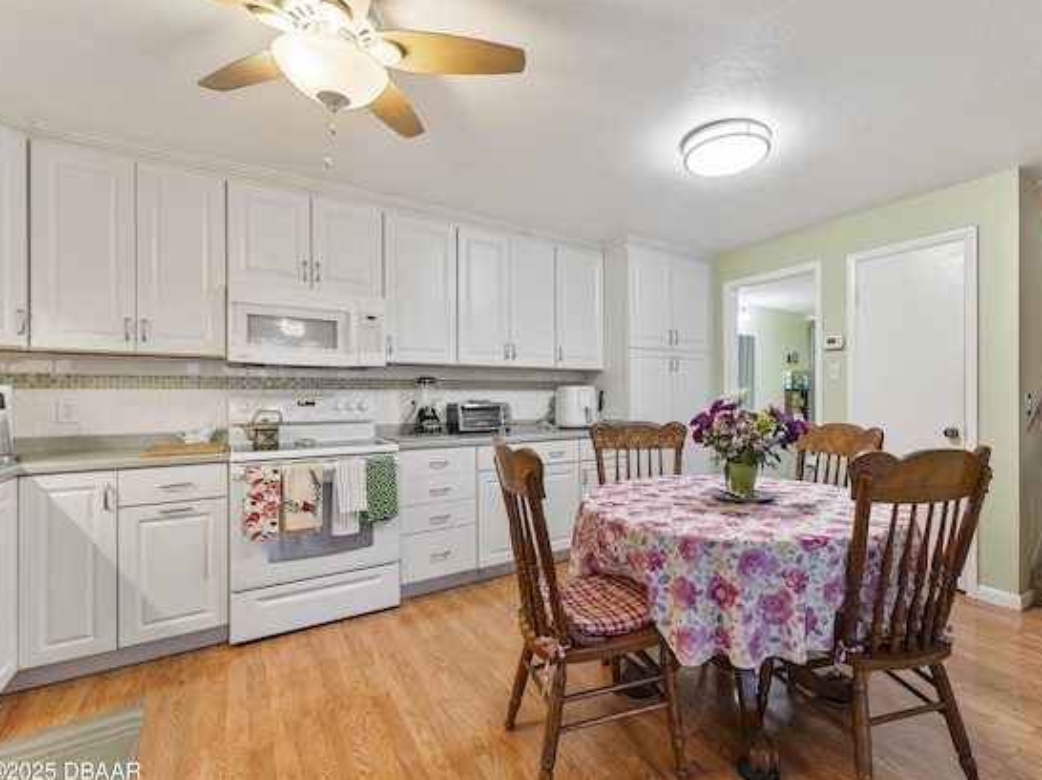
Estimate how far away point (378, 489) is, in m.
2.803
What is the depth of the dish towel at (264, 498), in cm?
246.3
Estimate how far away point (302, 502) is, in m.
2.555
